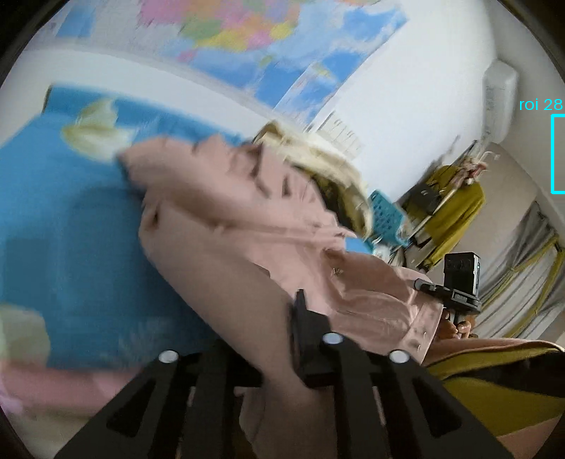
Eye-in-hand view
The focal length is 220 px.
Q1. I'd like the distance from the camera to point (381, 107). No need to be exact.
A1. 620 millimeters

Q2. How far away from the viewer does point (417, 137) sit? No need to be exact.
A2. 842 millimeters

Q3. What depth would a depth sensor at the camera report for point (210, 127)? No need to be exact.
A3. 454 millimeters

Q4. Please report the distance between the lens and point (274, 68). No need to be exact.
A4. 398 millimeters

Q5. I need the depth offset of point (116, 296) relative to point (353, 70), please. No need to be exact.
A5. -333 millimeters

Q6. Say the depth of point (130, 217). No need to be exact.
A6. 192 millimeters

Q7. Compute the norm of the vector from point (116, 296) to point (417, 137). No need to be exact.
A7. 1214 millimeters

